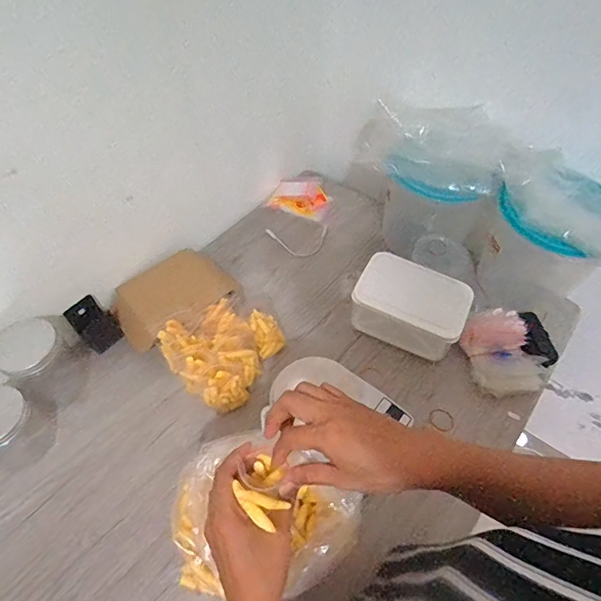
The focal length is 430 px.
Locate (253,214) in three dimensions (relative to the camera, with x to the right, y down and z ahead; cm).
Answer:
(-10.5, -19.4, 97.6)

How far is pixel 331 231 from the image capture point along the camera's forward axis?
94.4cm

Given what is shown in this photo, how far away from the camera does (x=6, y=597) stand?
1.804 feet

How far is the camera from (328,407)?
385 mm

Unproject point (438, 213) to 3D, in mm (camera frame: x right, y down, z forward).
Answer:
(255, -162, 800)

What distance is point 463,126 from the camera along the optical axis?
2.601ft

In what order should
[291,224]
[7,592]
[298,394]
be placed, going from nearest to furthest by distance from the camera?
[298,394]
[7,592]
[291,224]

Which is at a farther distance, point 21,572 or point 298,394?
point 21,572

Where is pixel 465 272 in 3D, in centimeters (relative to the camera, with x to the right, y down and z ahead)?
(33.0, -5.6, 86.3)

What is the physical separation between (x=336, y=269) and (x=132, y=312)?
402 mm

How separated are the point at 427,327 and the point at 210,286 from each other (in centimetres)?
41.0

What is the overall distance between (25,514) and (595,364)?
1209 mm

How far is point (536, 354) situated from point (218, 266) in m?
0.619

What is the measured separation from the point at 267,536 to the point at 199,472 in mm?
124

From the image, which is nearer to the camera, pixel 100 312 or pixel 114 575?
pixel 114 575

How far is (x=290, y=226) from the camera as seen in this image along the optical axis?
3.146ft

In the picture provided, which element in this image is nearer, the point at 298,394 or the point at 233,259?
the point at 298,394

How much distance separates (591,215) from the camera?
0.688 meters

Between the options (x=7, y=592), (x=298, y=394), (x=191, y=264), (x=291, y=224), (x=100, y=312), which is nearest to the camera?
(x=298, y=394)

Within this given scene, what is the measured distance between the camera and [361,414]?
1.287ft

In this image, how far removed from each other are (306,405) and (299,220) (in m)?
0.636

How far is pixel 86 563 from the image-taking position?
0.579m

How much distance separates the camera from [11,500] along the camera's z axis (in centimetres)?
62.0
